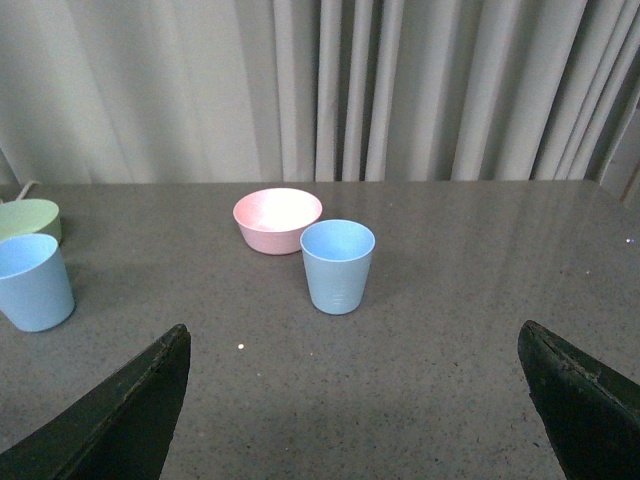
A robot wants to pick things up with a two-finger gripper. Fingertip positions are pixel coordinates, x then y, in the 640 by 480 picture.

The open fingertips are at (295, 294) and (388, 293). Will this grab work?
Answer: No

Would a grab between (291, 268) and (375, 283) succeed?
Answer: Yes

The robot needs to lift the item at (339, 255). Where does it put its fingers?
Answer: [[295, 260], [379, 263]]

